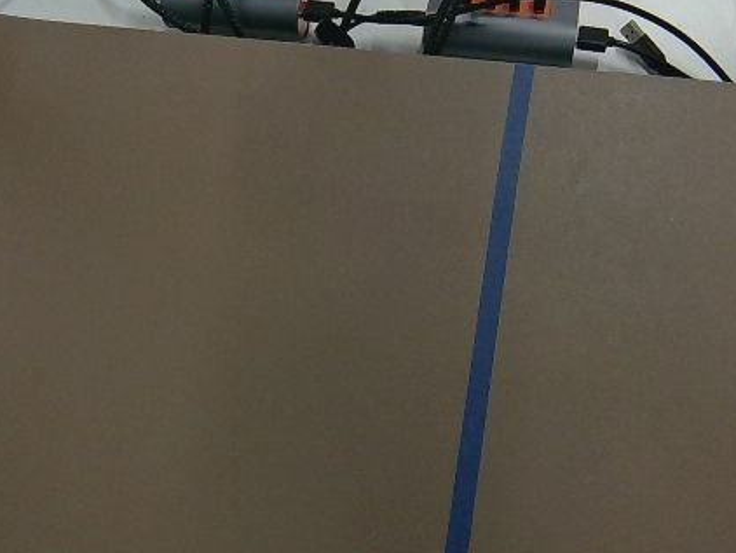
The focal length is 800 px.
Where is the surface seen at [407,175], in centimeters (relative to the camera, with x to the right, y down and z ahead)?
(2.0, -5.1, 40.2)

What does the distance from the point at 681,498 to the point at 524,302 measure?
109mm

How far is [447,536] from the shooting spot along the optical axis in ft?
1.203

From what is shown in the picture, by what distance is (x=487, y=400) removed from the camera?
37.6 cm

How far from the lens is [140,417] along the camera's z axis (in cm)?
39.4

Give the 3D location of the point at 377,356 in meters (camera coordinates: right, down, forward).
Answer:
(0.005, 0.038, 0.386)

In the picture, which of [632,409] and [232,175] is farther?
[232,175]

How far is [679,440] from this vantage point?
1.191 ft

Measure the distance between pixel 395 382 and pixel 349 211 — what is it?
8.7 cm

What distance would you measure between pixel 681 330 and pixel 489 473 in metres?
0.110

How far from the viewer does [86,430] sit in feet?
1.300

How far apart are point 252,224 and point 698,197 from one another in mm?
219

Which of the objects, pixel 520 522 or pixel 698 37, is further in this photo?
pixel 698 37

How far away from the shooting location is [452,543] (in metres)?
0.366

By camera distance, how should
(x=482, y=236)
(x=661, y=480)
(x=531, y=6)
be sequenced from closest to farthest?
1. (x=661, y=480)
2. (x=482, y=236)
3. (x=531, y=6)

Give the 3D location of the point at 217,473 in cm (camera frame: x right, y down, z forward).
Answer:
(-7.1, 9.2, 38.4)

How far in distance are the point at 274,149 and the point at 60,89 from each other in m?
0.126

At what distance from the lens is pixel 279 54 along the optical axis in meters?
0.424

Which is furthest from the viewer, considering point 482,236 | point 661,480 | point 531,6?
point 531,6

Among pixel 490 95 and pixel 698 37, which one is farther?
pixel 698 37

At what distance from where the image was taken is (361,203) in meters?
0.402

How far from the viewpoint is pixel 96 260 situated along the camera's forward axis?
0.413 m

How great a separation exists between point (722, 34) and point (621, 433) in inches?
11.27
